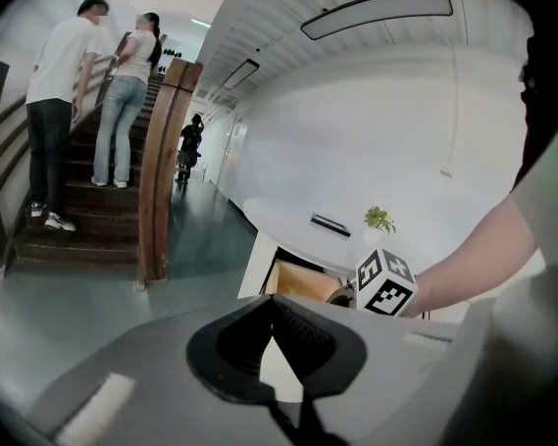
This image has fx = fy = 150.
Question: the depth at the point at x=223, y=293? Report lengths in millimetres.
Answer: Approximately 1010 mm.

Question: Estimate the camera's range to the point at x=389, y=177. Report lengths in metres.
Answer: It's roughly 0.935 m from the lens.

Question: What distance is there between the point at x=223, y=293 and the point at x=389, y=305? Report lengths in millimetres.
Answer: About 1106 mm.

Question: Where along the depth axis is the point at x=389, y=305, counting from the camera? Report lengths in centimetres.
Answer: Around 16.0 cm.

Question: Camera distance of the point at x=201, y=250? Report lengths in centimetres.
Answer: It's roughly 135.4 cm from the lens.

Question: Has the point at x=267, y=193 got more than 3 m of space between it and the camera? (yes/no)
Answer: No.

